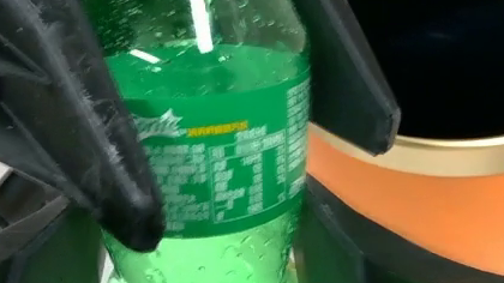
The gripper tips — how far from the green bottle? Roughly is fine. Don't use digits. sixty-five millimetres
